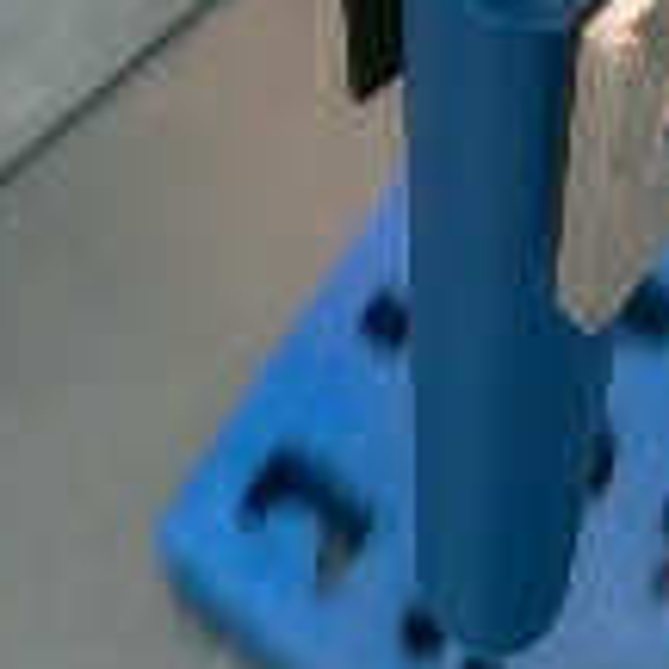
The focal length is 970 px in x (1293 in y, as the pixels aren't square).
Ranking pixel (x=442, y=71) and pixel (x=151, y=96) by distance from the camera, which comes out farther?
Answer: pixel (x=151, y=96)
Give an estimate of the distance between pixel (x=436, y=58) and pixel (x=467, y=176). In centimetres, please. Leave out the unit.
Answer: 1.4
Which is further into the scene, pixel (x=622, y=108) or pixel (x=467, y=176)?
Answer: pixel (x=467, y=176)
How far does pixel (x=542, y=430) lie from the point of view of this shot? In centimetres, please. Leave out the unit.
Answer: 17.0
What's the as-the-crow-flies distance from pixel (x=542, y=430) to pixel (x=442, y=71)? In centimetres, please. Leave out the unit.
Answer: 6.3
